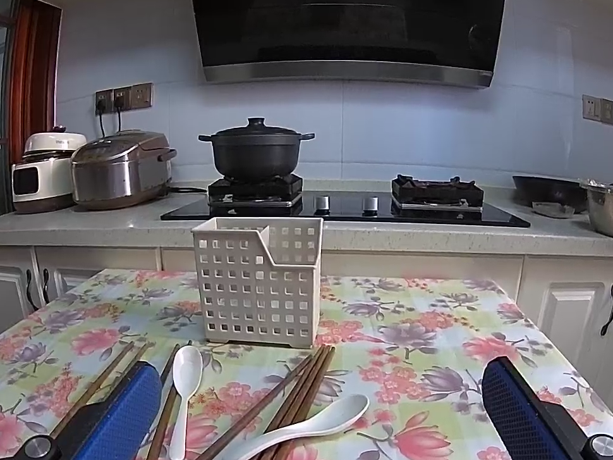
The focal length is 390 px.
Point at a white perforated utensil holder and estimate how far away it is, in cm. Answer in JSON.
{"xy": [258, 267], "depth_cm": 44.6}
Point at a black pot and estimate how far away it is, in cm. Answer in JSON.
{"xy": [251, 152], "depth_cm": 90.1}
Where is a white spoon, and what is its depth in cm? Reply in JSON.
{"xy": [342, 412], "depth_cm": 33.6}
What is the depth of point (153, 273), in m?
0.746
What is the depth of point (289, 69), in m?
1.093
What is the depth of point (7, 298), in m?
0.830
